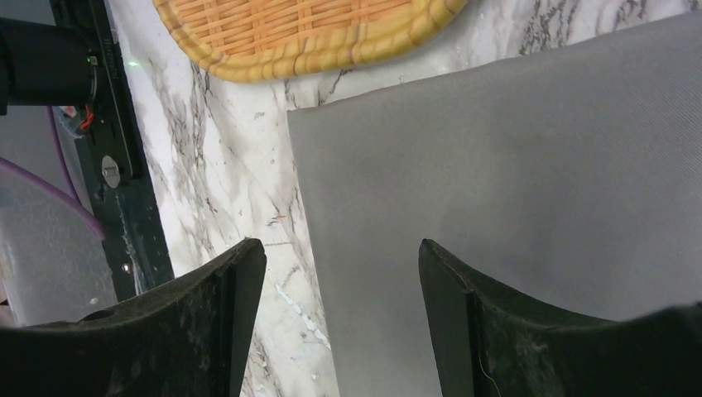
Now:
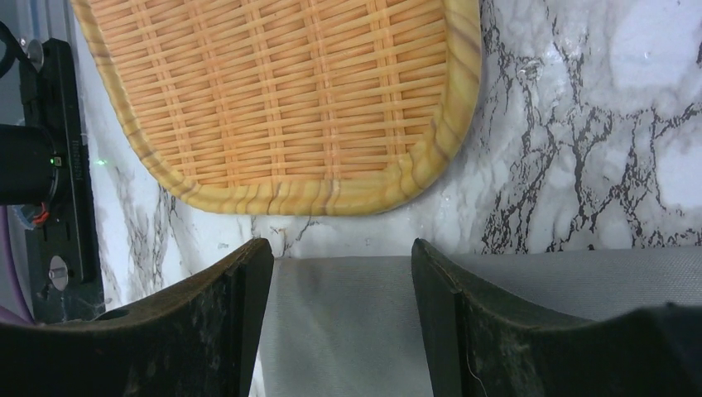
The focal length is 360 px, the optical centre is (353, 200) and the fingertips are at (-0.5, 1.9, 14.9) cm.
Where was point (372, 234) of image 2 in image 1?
[406, 71]
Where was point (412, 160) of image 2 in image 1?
out of view
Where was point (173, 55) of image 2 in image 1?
out of view
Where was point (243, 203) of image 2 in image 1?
[270, 64]
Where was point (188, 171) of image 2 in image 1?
[216, 42]
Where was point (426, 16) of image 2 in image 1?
out of view
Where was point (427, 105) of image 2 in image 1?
out of view
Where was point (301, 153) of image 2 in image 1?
[328, 2]
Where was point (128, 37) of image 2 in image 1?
out of view
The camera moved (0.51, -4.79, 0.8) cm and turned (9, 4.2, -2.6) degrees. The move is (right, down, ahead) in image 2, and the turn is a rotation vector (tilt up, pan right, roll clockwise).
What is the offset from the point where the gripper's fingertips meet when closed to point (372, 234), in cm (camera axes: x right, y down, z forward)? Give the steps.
In image 1: (406, 71)
Lens distortion: small
Corrected for the turn = (406, 71) rotated by (-9, -4.2, 2.6) degrees = (382, 134)
Parallax in y = 134 − 234 = -100 px
Pixels from centre = 134 − 200 = -66 px
Depth = (focal length × move down − pixels from centre × move ahead) / parallax = (360 × (-4.79) − (-66) × 0.8) / (-100) = (-1724.4 − (-52.8)) / (-100) = -1671.6 / (-100) = 16.7 cm
Right of the camera = (x − centre x) × depth / focal length = (372 − 353) × 16.7 / 360 = 0.9 cm
Down from the camera = (y − centre y) × depth / focal length = (234 − 200) × 16.7 / 360 = 1.6 cm
Offset = (right, down, depth) − fingertips = (0.9, 1.6, 16.7) − (-0.5, 1.9, 14.9) = (1.4, -0.3, 1.8) cm
Would closing now pinch that exact spot? maybe
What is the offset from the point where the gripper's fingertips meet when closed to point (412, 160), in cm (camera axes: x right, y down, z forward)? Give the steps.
In image 1: out of view, so can't triangulate
Depth by eye ≈ 14.4 cm
Right of the camera = (x − centre x) × depth / focal length = (412 − 353) × 14.4 / 360 = 2.4 cm
Down from the camera = (y − centre y) × depth / focal length = (160 − 200) × 14.4 / 360 = -1.6 cm
Offset = (right, down, depth) − fingertips = (2.4, -1.6, 14.4) − (-0.5, 1.9, 14.9) = (2.9, -3.5, -0.5) cm
Would closing now pinch that exact spot? no
